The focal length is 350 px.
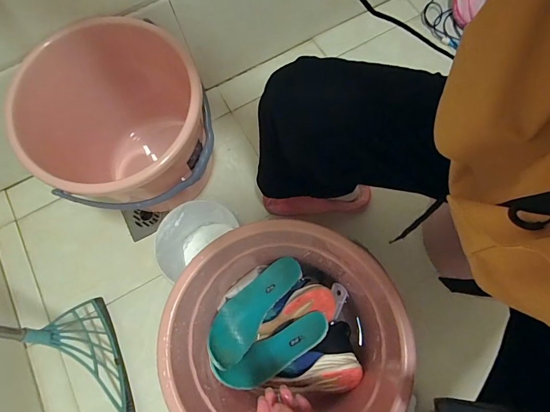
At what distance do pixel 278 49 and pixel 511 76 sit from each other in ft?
2.57

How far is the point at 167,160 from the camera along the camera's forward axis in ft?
1.83

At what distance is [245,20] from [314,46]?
0.745 ft

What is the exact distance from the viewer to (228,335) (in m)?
0.62

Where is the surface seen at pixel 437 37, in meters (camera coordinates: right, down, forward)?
(0.422, -0.440, 0.907)

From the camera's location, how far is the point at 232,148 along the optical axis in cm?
84.9

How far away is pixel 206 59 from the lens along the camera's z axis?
0.81 metres

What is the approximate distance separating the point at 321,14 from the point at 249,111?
298 millimetres

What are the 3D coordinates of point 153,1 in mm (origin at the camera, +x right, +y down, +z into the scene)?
(-221, -371, 632)

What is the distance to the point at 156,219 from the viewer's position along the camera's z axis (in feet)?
2.71

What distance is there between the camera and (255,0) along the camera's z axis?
73.9cm

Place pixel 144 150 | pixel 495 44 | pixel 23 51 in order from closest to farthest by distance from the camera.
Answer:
pixel 495 44
pixel 23 51
pixel 144 150

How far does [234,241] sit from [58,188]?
287 millimetres

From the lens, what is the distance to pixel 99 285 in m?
0.79

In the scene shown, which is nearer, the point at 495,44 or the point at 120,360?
the point at 495,44

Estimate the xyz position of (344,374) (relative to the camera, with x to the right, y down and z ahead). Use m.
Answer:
(0.109, 0.267, 0.550)

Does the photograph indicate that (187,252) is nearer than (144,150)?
Yes

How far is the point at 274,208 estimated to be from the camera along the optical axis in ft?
2.56

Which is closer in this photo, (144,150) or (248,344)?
(248,344)

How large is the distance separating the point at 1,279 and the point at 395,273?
0.86 meters

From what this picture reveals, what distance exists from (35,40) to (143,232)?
1.382 feet

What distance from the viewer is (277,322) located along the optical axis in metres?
0.62

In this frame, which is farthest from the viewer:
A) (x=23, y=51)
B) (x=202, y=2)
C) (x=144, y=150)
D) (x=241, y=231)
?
(x=144, y=150)
